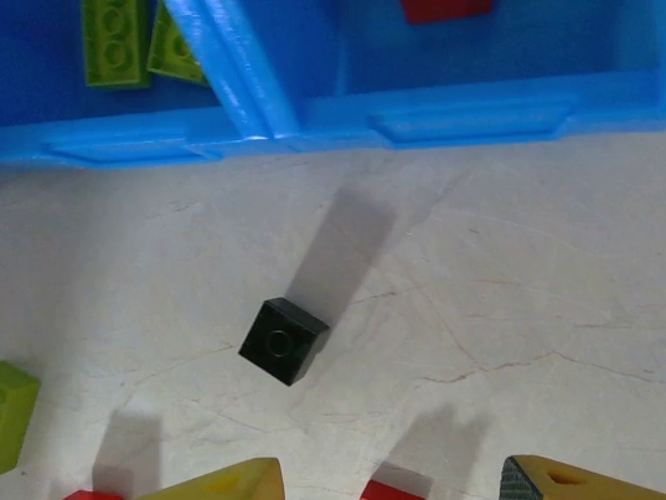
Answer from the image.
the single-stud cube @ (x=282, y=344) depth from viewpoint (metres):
0.24
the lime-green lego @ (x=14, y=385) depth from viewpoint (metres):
0.29
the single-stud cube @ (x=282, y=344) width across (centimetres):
3
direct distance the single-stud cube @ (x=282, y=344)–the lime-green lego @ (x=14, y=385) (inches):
7
